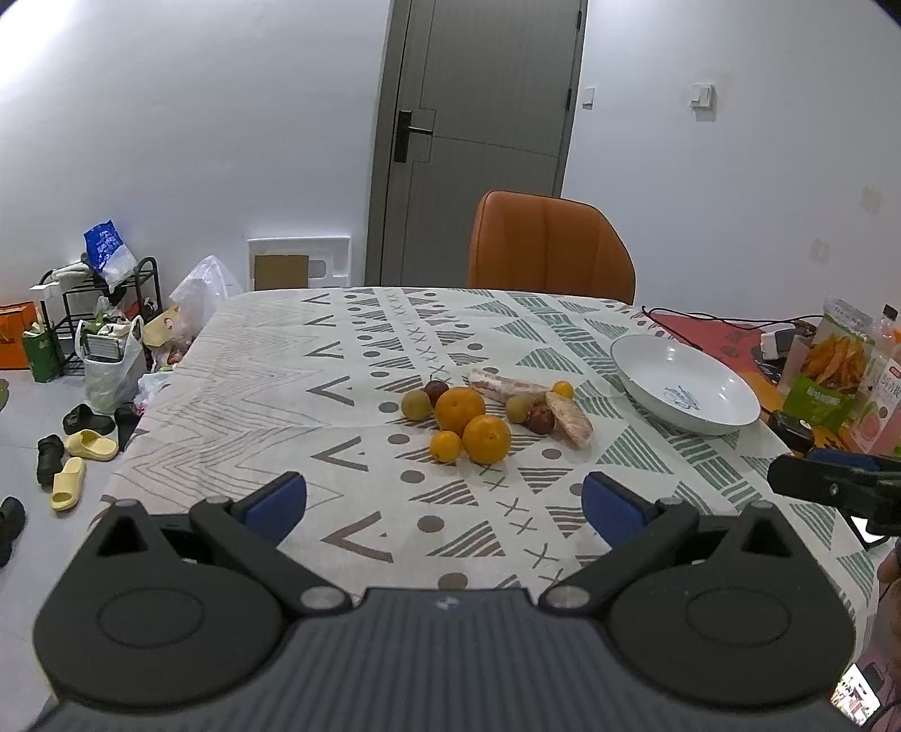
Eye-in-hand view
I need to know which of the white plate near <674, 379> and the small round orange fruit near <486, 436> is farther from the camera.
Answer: The white plate.
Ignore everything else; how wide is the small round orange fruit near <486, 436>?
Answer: 37 millimetres.
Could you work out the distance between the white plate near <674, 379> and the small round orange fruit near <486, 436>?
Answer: 310 millimetres.
